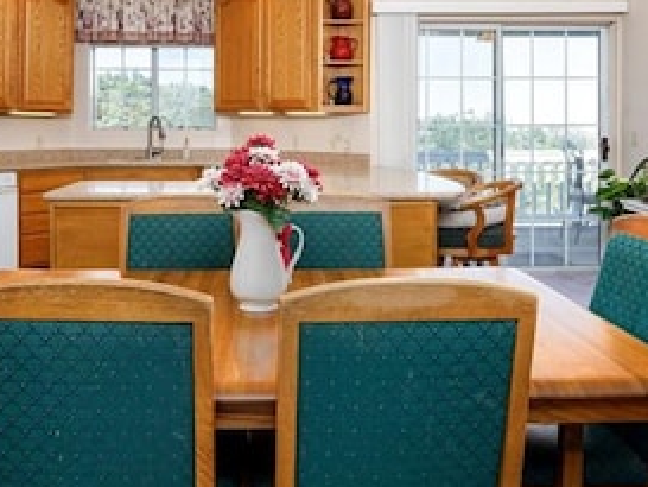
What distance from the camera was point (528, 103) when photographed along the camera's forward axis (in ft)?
17.8

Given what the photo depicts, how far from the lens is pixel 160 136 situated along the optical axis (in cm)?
591

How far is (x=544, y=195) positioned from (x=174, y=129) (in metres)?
3.16

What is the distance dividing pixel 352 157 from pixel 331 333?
4280 millimetres

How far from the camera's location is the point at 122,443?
1.19m

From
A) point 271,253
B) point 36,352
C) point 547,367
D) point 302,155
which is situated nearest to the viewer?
point 36,352

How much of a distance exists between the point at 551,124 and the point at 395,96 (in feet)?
4.27

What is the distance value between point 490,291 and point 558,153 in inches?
187

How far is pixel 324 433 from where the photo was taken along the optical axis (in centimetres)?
119

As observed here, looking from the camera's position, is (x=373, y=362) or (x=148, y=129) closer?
(x=373, y=362)

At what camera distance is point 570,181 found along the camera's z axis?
18.3 ft

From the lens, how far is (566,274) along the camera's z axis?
18.1ft

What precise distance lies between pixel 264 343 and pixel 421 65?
13.8ft

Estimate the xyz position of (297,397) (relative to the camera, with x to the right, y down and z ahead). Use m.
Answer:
(-0.05, 0.24, 1.16)

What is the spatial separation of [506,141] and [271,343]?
438 cm

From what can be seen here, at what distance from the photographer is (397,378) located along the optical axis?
3.83ft

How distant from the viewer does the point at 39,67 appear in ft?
17.0

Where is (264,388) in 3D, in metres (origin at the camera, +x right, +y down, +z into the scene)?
(-0.11, 0.25, 1.27)

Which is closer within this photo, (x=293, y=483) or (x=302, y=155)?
(x=293, y=483)

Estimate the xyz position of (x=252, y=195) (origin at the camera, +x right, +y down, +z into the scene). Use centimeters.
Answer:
(-17, -12, 166)

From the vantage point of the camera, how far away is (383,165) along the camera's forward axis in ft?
17.4

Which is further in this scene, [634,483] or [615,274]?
[615,274]

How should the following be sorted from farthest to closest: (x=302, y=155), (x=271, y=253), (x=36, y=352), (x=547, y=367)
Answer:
(x=302, y=155) > (x=271, y=253) > (x=547, y=367) > (x=36, y=352)
